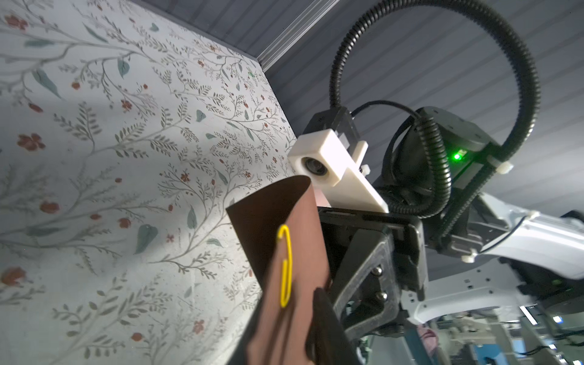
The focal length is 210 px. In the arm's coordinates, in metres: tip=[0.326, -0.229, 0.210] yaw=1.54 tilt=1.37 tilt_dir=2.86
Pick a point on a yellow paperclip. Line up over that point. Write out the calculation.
Yellow paperclip: pixel (286, 264)
Spot straight below the gripper: (292, 297)
Gap right in the picture ~ -0.014 m
Gap up in the picture ~ 0.008 m
Picture right, in the arm's axes = (cos(yaw), sin(yaw)) = (cos(1.54), sin(1.54)) = (0.031, 1.000)
Picture up, in the arm's axes = (-sin(yaw), cos(yaw)) = (-1.000, 0.031)
Move = gap right * picture right + gap up * picture up = -0.014 * (0.031, 1.000) + 0.008 * (-1.000, 0.031) = (-0.008, -0.014) m
Target = tip + move = (0.326, -0.229) + (-0.008, -0.014) = (0.318, -0.243) m
Distance to move = sqrt((-0.008)**2 + (-0.014)**2) = 0.016 m
Already lined up (within 0.02 m)? 0.016 < 0.02, so yes
